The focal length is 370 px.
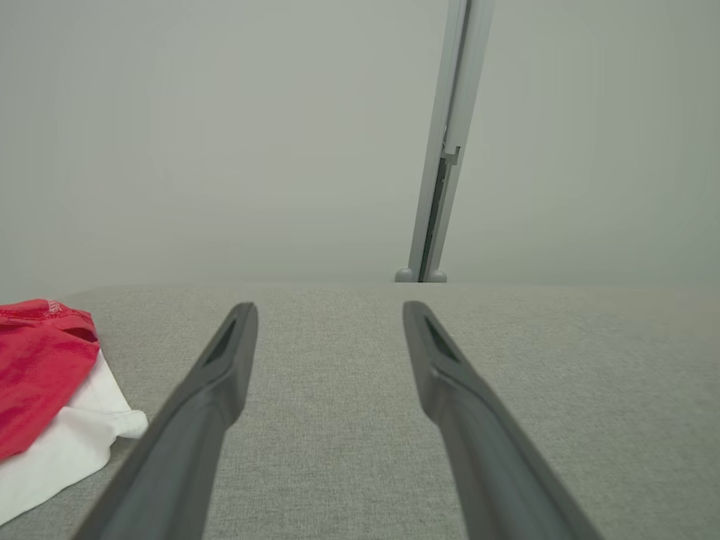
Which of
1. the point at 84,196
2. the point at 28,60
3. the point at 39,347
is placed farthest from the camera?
the point at 84,196

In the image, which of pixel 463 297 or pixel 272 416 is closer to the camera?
pixel 272 416

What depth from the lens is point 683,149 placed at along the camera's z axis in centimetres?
77.1

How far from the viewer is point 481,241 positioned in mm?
822

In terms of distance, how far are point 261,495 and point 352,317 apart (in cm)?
21.1

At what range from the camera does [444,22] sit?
64.1cm

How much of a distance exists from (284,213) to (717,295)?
0.725 metres

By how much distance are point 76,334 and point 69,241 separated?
56.6 centimetres

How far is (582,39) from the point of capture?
0.664m

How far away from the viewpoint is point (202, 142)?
0.671 m

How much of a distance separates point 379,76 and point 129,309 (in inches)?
21.84

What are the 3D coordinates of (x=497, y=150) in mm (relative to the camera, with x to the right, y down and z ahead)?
(267, -232, 737)

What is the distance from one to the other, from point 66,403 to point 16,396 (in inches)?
1.22

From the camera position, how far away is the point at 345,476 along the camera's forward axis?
224mm

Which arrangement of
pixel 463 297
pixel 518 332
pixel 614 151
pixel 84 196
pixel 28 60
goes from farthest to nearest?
pixel 614 151, pixel 84 196, pixel 28 60, pixel 463 297, pixel 518 332

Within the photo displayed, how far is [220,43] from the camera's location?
609 millimetres

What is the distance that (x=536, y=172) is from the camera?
0.764 m

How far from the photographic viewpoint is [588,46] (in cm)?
67.0

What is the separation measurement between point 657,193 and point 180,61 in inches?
38.50

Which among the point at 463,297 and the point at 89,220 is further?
the point at 89,220

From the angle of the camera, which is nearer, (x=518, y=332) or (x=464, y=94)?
(x=518, y=332)

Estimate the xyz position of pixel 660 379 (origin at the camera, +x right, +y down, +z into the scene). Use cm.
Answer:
(27.1, 9.8, 33.3)

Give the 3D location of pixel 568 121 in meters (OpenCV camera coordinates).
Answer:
(0.396, -0.284, 0.725)
